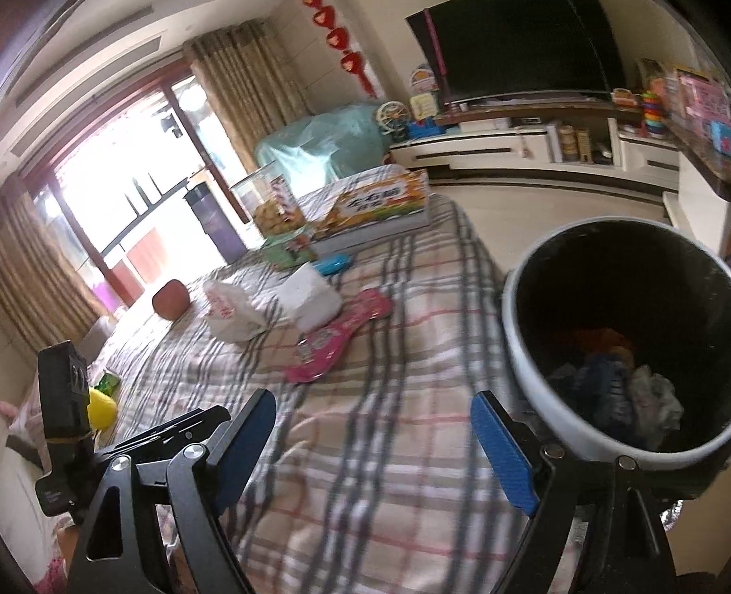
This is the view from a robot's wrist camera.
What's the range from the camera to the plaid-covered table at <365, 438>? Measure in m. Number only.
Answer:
0.160
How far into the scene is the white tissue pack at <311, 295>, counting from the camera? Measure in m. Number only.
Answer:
0.249
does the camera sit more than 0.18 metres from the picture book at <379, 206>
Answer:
Yes
